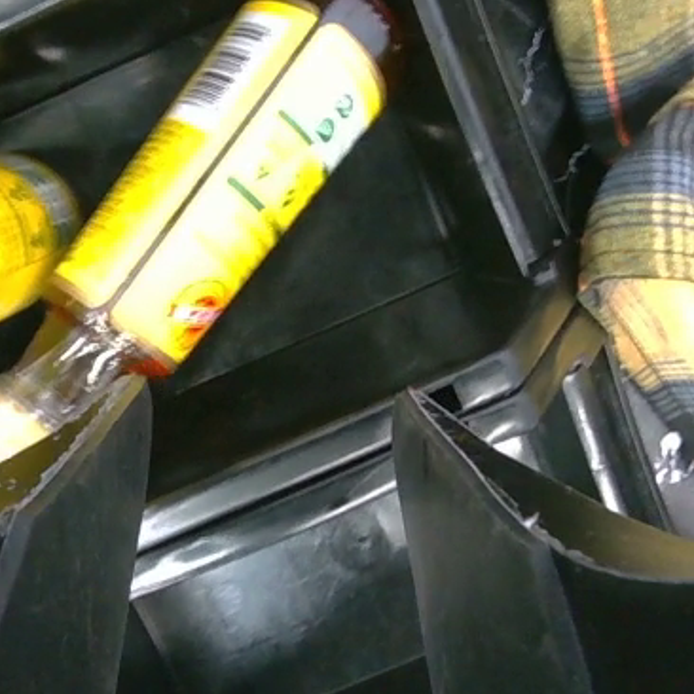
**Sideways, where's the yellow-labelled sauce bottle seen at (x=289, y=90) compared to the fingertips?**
0.6 cm to the right

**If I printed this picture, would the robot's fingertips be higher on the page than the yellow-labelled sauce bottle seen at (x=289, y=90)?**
No

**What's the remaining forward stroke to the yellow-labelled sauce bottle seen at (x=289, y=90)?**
About 6.8 cm

